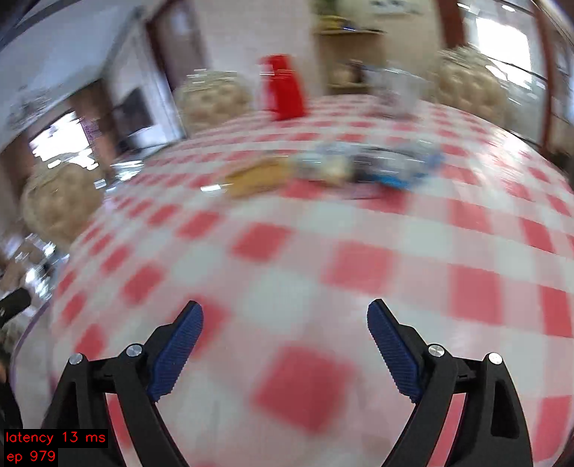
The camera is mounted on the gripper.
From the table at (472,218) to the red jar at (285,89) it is 25.7 inches.
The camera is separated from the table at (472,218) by 8.2 inches.
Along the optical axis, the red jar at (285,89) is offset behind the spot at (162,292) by 16.2 inches.
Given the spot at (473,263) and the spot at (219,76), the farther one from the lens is the spot at (219,76).
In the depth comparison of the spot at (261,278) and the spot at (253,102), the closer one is the spot at (261,278).
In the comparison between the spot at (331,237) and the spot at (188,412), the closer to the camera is the spot at (188,412).
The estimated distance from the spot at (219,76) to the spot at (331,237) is 59.5 inches.
